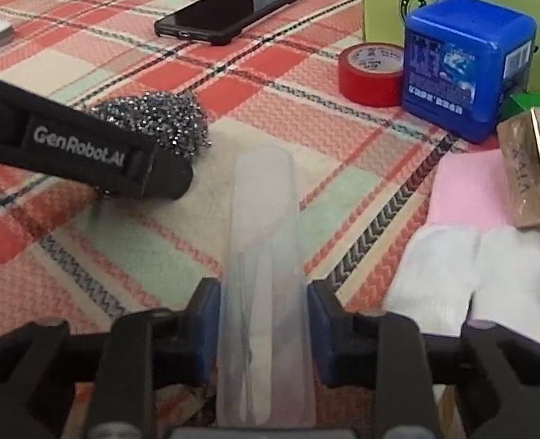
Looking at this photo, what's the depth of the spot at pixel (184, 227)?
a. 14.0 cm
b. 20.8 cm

b.

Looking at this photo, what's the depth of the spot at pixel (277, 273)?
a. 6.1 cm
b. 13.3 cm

b.

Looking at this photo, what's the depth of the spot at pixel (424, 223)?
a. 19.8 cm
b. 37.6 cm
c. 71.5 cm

a.

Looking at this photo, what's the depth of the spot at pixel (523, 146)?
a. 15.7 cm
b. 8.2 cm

a.

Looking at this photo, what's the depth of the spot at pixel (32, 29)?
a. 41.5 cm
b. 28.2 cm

a.

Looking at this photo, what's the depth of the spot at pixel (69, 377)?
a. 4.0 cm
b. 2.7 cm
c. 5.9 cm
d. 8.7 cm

d.

